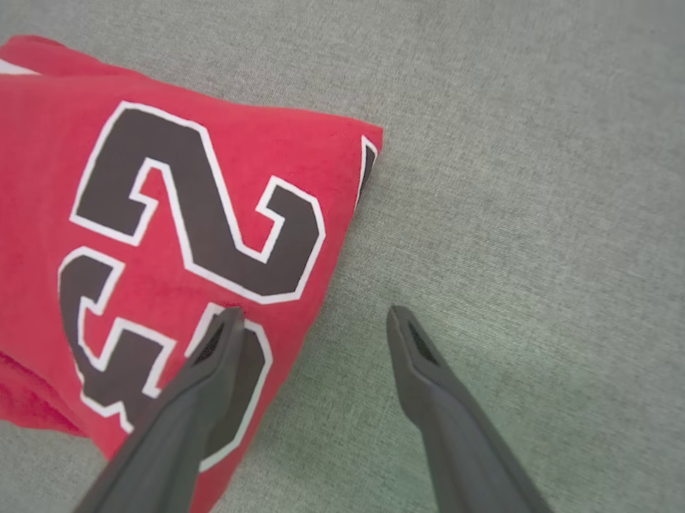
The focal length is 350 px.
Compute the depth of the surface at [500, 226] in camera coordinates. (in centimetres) about 15.6 centimetres
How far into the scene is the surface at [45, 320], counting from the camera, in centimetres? about 11.0 centimetres
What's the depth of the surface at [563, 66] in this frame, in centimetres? about 18.0 centimetres
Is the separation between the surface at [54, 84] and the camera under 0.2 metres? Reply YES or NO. YES
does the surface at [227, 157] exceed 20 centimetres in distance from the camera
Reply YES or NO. NO
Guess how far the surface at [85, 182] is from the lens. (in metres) about 0.104 metres
